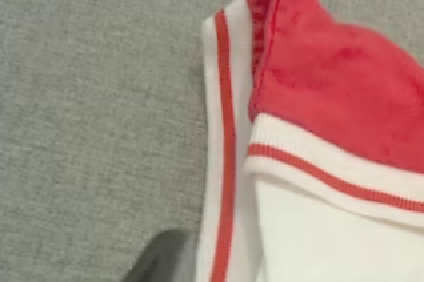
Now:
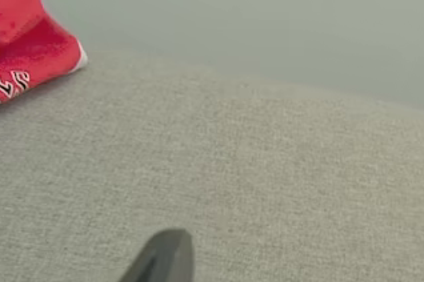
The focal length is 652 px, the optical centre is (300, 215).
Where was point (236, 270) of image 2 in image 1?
hidden
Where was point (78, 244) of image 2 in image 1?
[82, 27]
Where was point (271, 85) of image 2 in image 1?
out of view
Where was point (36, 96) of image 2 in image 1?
out of view
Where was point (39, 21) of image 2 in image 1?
out of view
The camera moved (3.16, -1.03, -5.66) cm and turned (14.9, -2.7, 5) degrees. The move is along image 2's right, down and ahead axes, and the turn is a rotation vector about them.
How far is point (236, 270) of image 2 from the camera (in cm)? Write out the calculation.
Same point in image 1: hidden, so can't triangulate
Depth ≈ 26.9 cm
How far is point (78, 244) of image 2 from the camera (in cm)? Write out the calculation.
Same point in image 1: (82, 27)
Lens distortion: small
Without the rotation = (82, 27) rotated by (-14.9, 2.7, -5) degrees = (115, 220)
Shift in x = 115 − 78 = 37 px
Pixels from centre = 115 − 300 = -185 px
Depth = (focal length × move right − pixels from centre × move ahead) / shift = (652 × 3.16 − (-185) × (-5.66)) / 37 = (2060.32 − 1047.1) / 37 = 1013.22 / 37 = 27.4 cm
